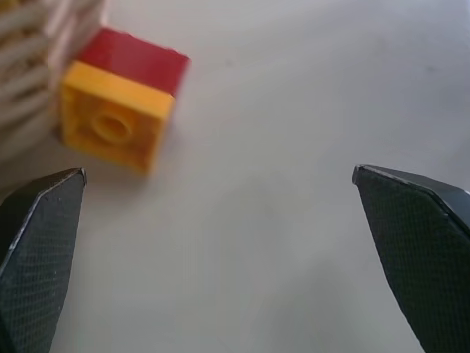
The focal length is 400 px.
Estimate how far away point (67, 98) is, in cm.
11.4
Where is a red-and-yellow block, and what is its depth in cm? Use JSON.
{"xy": [121, 84], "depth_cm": 11.5}
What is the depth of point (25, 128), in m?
0.12
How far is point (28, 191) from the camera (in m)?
0.08
